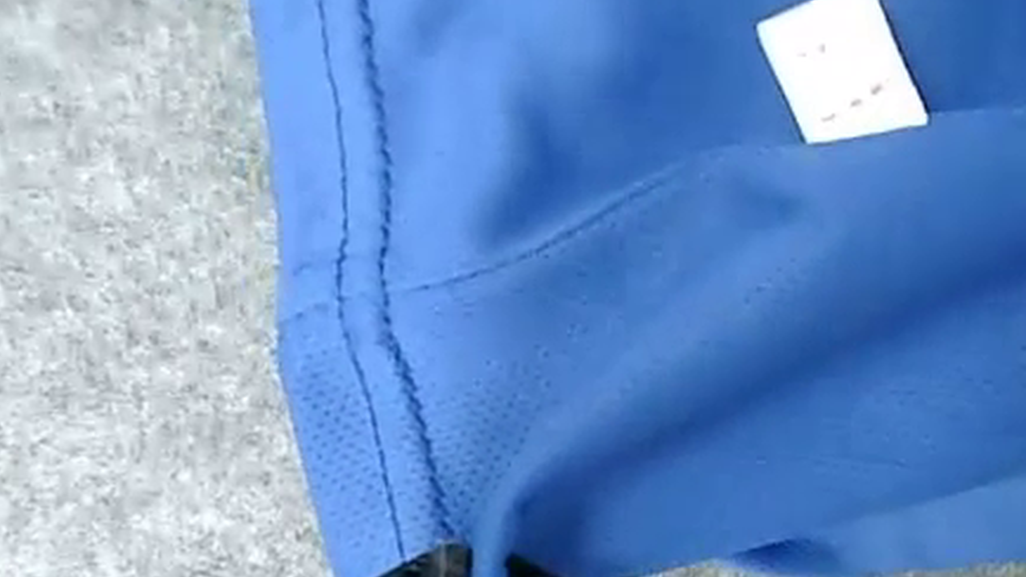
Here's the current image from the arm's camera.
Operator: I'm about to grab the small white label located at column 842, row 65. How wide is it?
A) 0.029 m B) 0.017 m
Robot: B)
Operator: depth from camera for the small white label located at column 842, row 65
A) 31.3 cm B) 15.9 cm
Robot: B)
